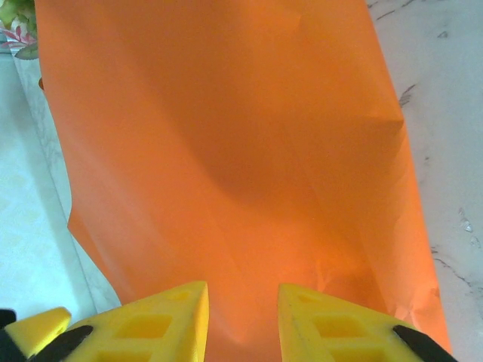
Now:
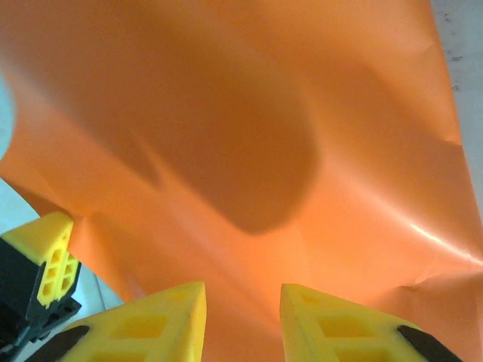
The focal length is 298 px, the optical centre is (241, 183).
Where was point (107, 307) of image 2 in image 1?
[97, 307]
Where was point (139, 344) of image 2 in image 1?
on the gripper
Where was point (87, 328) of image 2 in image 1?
on the gripper
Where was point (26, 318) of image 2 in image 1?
out of view
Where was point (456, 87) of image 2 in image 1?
[445, 33]
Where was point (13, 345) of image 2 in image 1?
out of view
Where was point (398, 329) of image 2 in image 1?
on the gripper
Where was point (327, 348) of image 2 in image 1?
on the gripper
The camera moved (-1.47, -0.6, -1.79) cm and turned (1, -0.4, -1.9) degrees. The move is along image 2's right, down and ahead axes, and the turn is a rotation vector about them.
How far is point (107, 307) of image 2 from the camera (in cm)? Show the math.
Same point in image 1: (97, 307)
Lens distortion: small
With the camera's turn undone = (97, 307) rotated by (-1, 0.4, 1.9) degrees = (94, 308)
Parallax in x = 94 - 107 = -13 px
Pixels from centre = 94 - 241 = -147 px
Depth = (focal length * move right - pixels from centre * move ahead) / parallax = (298 * (-1.47) - (-147) * (-1.79)) / (-13) = (-438.06 - 263.13) / (-13) = -701.19 / (-13) = 53.9 cm
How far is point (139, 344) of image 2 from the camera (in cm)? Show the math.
Same point in image 1: it moves with the camera, so can't triangulate
Depth by eye ~ 5.9 cm
